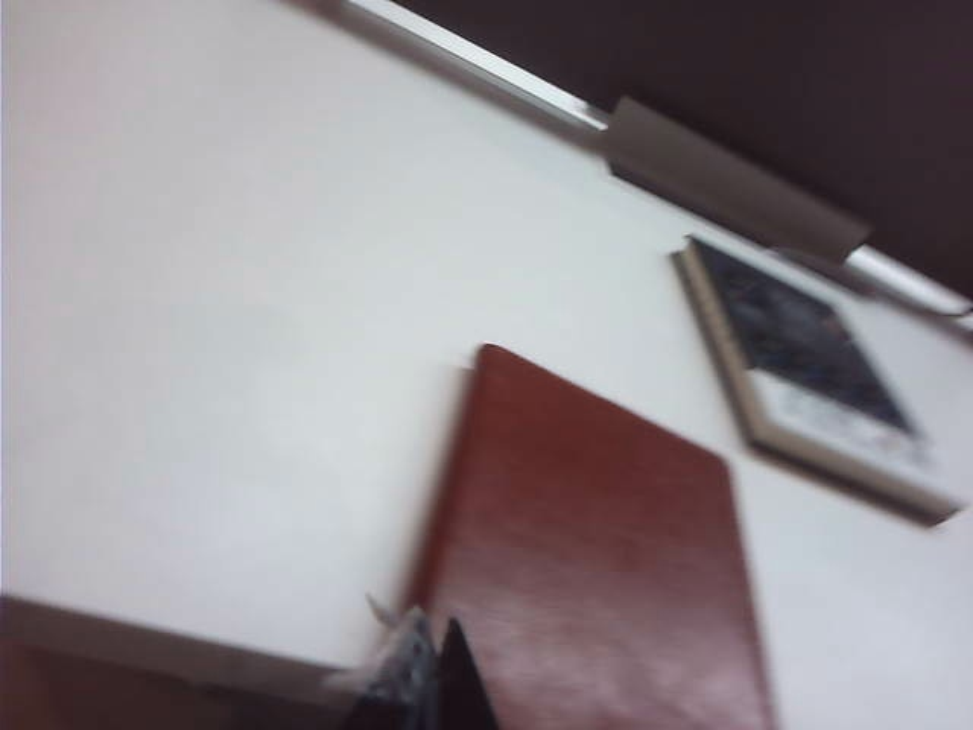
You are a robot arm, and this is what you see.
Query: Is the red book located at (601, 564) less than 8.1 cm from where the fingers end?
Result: No.
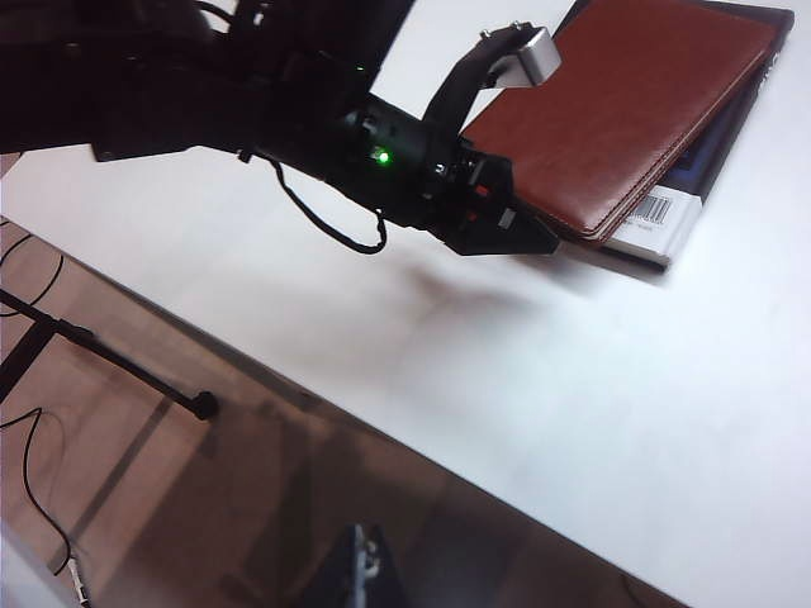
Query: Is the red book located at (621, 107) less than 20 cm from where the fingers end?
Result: No.
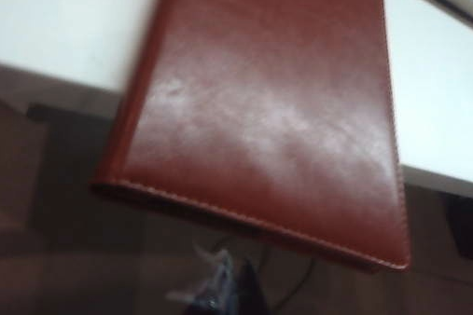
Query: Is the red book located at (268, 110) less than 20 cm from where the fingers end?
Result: Yes.
